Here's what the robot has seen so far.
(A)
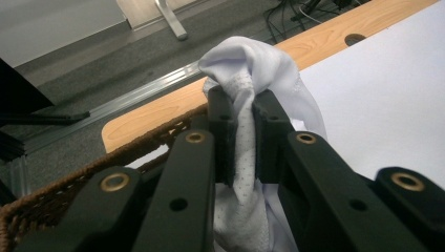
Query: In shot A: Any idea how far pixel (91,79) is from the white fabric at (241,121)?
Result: 151.1 cm
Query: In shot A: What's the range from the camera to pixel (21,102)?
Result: 101.2 cm
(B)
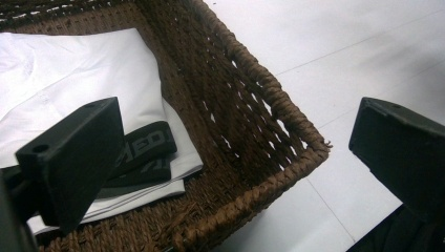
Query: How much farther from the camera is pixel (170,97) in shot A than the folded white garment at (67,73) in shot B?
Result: 20.0 cm
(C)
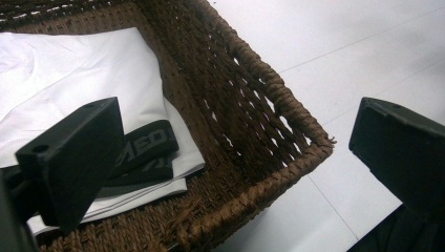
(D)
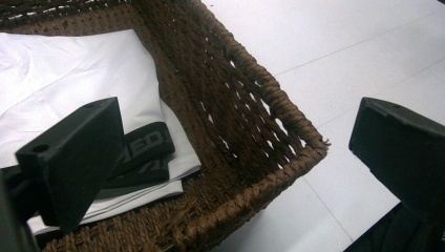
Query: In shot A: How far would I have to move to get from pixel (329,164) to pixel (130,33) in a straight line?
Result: 173.4 cm
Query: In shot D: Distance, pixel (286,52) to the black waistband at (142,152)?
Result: 25.4 cm
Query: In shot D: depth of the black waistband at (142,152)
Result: 20.2 cm
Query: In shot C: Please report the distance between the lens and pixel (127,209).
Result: 18.8 cm
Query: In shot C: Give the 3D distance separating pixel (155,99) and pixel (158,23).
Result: 13.4 cm
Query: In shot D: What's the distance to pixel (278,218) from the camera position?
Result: 20.8 cm
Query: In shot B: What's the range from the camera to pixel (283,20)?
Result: 37.9 cm
